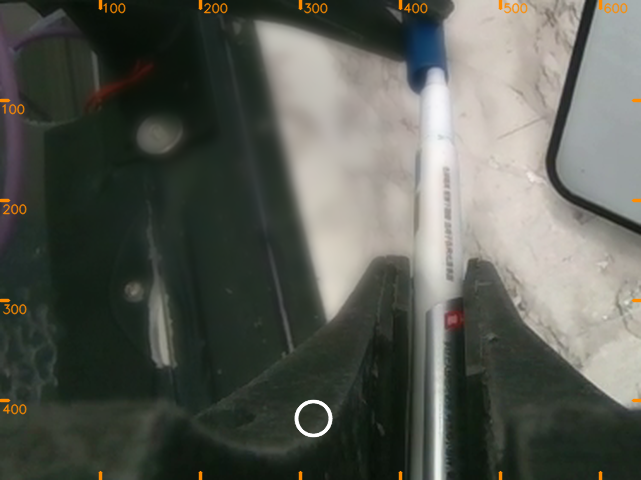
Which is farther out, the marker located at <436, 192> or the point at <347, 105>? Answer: point at <347, 105>
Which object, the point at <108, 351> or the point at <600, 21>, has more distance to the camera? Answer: point at <108, 351>
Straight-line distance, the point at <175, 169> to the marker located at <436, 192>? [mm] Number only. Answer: 340
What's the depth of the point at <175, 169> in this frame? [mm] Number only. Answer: 476
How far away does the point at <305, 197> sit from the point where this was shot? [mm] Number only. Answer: 442
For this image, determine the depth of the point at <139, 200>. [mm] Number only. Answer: 474
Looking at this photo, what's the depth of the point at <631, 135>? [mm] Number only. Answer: 329
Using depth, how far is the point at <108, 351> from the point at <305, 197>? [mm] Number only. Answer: 134
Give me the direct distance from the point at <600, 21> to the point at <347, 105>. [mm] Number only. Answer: 181
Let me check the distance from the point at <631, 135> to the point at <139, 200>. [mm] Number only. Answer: 291
